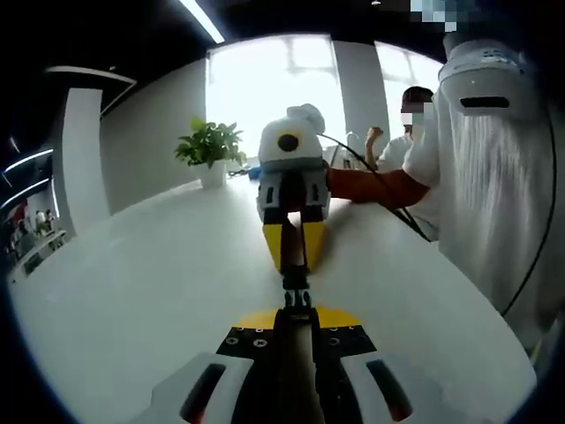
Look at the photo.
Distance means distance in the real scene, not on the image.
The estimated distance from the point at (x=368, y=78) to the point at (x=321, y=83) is 60.2 cm.
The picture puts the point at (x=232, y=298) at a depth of 14.8 cm.
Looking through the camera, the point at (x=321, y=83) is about 180.1 cm away.
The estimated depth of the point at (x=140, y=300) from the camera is 13.5 cm.
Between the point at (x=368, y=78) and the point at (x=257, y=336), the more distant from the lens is the point at (x=368, y=78).
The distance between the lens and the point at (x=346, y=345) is 6.6 cm.
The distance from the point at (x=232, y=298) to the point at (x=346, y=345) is 11.1 cm.
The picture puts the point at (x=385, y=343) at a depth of 9.0 cm.
